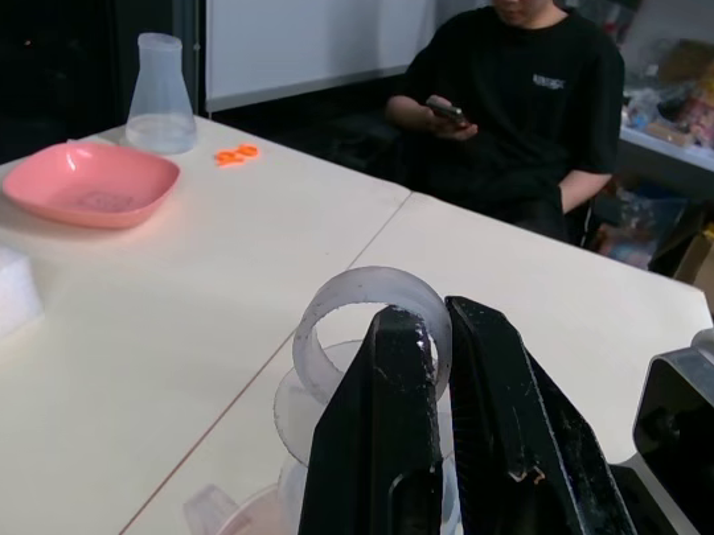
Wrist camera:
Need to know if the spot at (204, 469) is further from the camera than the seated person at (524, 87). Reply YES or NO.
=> NO
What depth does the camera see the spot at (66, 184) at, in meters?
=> 0.558 meters
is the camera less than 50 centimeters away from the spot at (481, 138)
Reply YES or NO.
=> NO
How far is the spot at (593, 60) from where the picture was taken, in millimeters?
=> 1076 millimeters
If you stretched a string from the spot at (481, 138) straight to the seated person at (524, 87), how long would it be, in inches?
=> 5.4 inches
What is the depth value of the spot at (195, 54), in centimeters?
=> 99.5 centimeters
